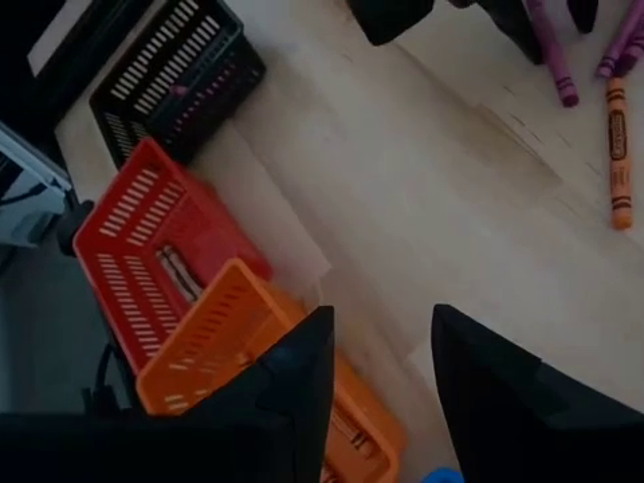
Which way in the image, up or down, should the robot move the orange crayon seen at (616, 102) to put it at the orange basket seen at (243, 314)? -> down
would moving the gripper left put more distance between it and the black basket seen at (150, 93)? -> no
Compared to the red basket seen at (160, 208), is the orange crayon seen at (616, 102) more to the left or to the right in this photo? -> right
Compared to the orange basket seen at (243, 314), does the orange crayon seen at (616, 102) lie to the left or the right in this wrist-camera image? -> right
